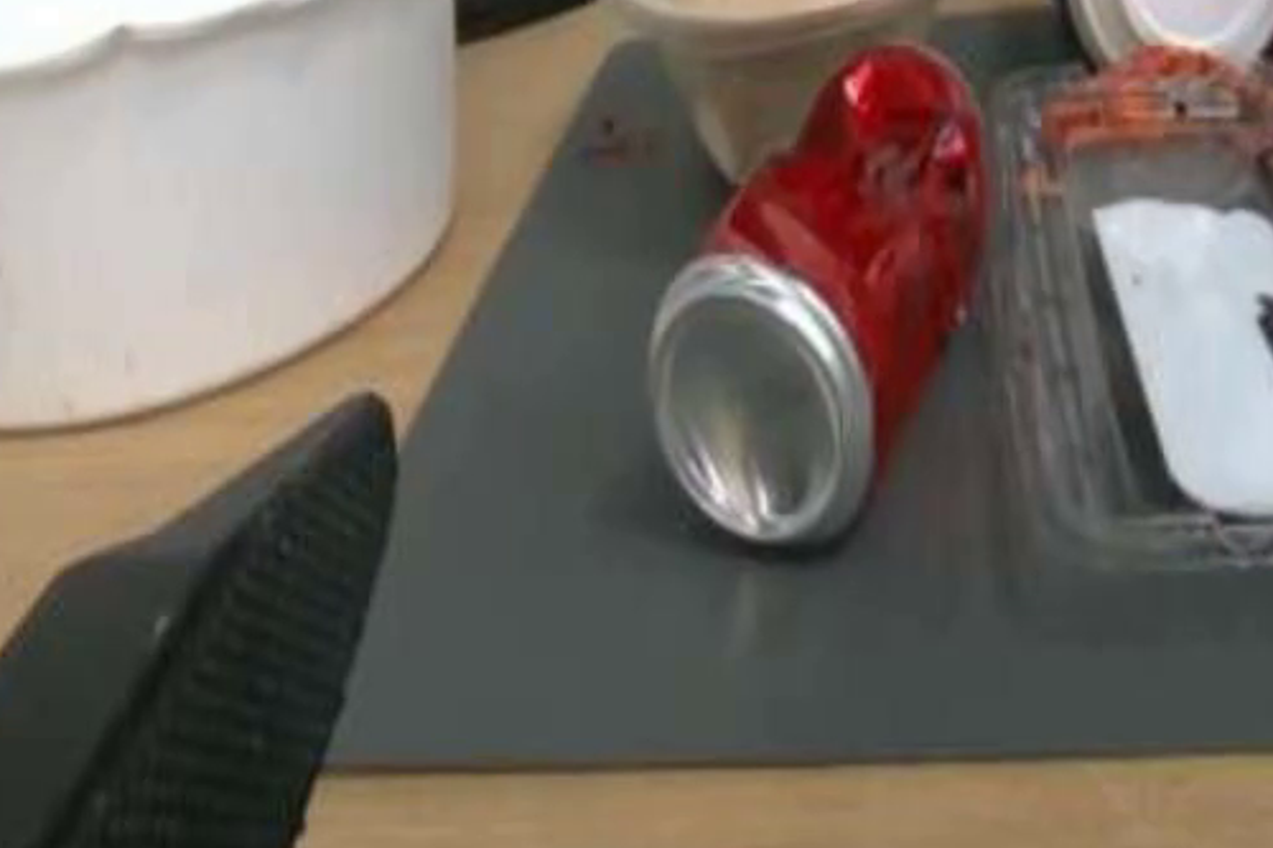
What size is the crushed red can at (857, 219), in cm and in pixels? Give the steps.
Physical span ~ 13.8 cm
Edge pixels: (705, 511), (942, 57)
Apparent span = sqrt((942 - 705)**2 + (511 - 57)**2) = 512 px
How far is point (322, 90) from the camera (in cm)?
36.1
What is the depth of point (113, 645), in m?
0.084
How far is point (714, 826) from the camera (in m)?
0.232
